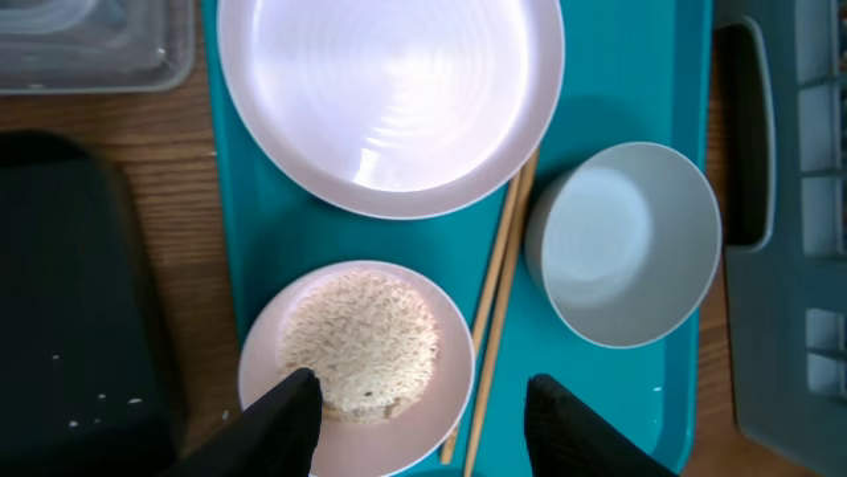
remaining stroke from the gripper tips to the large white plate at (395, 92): 7.4 in
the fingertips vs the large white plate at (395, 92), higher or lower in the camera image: lower
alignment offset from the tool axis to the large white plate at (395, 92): 0.7 in to the left, 1.6 in up
